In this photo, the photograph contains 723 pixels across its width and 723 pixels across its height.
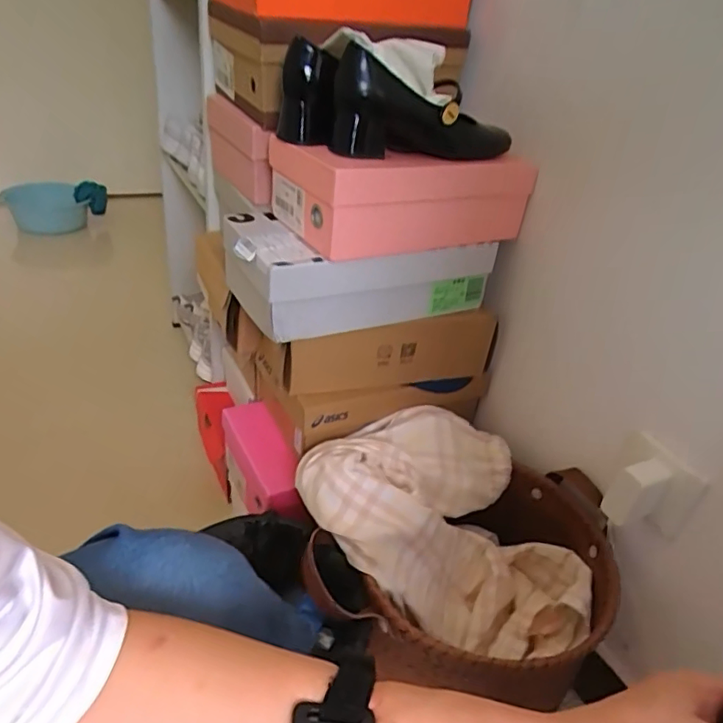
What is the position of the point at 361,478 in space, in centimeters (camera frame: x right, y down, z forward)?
(0.0, 12.8, 59.9)

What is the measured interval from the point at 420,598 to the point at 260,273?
1.319 feet

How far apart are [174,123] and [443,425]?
908 mm

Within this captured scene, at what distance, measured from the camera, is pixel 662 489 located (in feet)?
2.003

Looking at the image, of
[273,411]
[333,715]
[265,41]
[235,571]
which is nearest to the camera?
[333,715]

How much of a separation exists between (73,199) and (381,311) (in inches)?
78.85

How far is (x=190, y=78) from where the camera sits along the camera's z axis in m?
1.117

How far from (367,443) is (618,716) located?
1.537 feet

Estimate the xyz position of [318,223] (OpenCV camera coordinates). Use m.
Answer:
(-0.048, -0.155, 0.615)

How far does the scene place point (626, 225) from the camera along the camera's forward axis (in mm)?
874

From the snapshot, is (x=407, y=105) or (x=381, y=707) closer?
(x=381, y=707)

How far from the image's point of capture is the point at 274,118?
688mm

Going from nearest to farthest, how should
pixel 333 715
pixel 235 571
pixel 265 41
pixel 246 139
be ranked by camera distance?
pixel 333 715 → pixel 235 571 → pixel 265 41 → pixel 246 139

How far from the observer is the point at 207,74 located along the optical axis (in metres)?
0.854

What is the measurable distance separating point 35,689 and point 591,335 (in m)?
1.015

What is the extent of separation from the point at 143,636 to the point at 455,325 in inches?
22.87

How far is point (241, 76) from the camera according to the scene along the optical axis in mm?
728

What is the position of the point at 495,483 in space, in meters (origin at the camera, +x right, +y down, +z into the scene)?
(0.180, 0.163, 0.737)

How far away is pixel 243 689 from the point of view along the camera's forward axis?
241 millimetres

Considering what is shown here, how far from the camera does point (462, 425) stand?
0.780 meters

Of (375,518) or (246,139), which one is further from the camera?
(246,139)

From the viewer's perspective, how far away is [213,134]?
841mm

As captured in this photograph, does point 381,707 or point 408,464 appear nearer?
point 381,707
